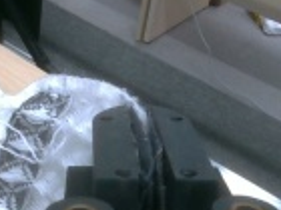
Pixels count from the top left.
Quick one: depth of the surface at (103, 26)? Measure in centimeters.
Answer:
201.0 cm
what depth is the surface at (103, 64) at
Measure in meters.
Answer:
1.791 m
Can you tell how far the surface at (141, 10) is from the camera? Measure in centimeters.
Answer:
186.3 cm
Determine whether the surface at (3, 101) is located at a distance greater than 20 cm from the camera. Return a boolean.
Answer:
false
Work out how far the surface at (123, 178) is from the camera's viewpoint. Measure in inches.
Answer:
3.1 in
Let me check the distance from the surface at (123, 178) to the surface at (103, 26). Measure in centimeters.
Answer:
197.5 cm
